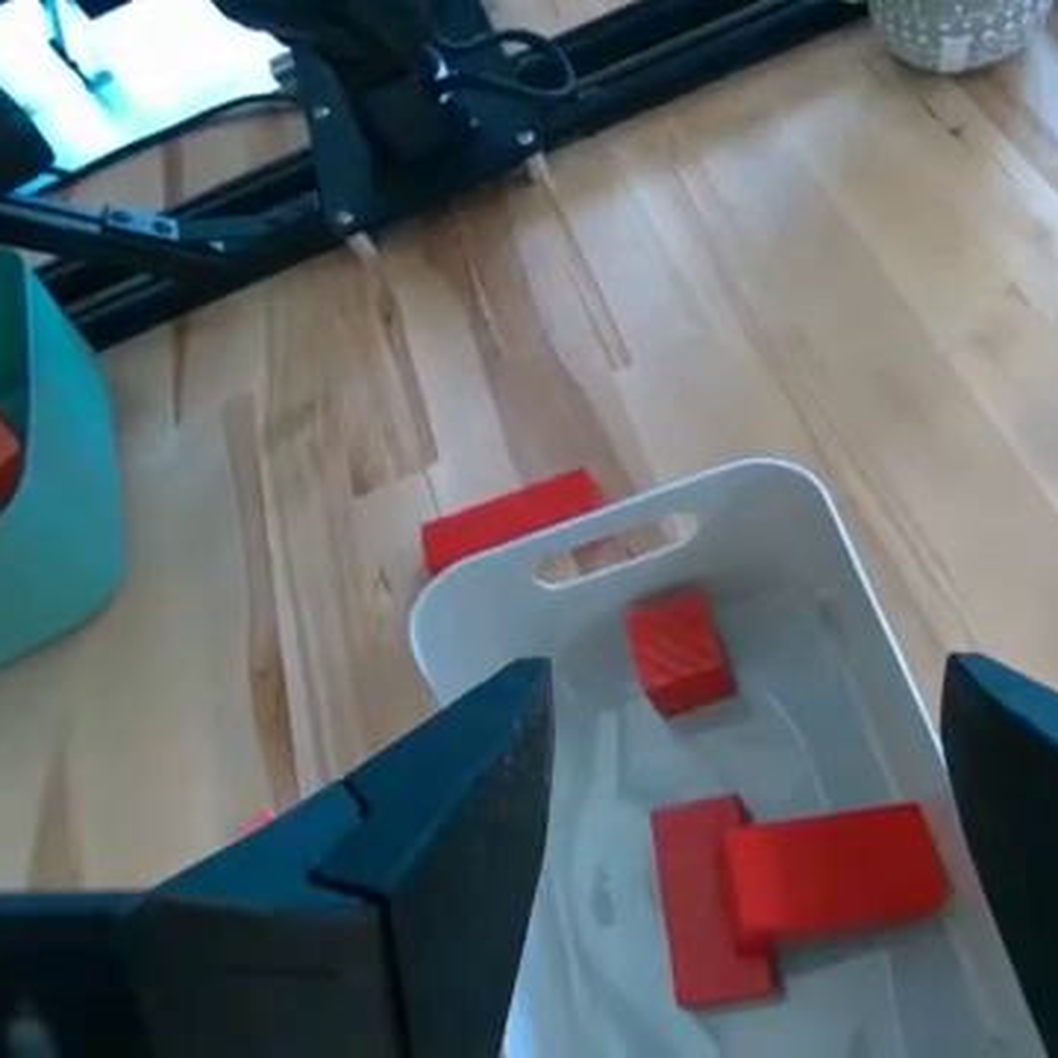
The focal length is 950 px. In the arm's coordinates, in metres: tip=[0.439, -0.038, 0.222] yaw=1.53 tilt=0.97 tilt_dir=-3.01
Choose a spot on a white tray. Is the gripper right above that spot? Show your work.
White tray: at (874, 633)
Going straight down, the gripper lands at: (882, 989)
Gap right in the picture ≈ 0.012 m
Gap up in the picture ≈ 0.088 m
Picture right, in the arm's axes = (cos(yaw), sin(yaw)) = (cos(1.53), sin(1.53)) = (0.041, 0.999)
Picture up, in the arm's axes = (-sin(yaw), cos(yaw)) = (-0.999, 0.041)
Move = gap right × picture right + gap up × picture up = 0.012 × (0.041, 0.999) + 0.088 × (-0.999, 0.041) = (-0.087, 0.016) m
Goal = tip + move = (0.439, -0.038) + (-0.087, 0.016) = (0.352, -0.022) m
Length of the move = √((-0.087)² + 0.016²) = 0.088 m
Lined up (within 0.02 m)? 0.088 ≥ 0.02, so no
